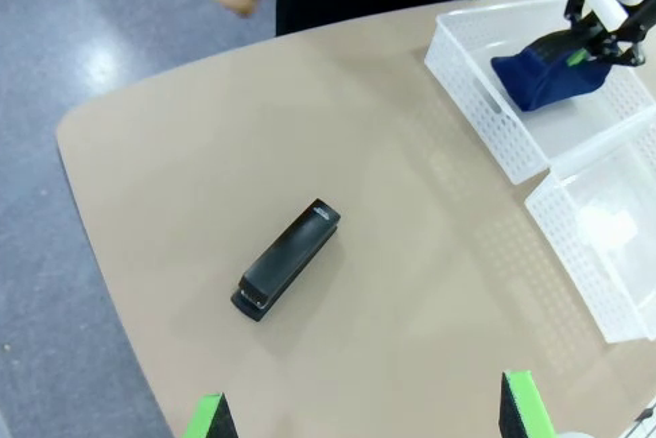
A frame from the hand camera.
(1) Would you mind estimating how wide the stapler at (287, 260) is?
Solution: 3.3 centimeters
(2) I'd like the real length of the stapler at (287, 260), please.
Solution: 12.0 centimeters
(3) Need to know the nearer one: the stapler at (287, 260) or the pouch at (544, 78).
Solution: the stapler
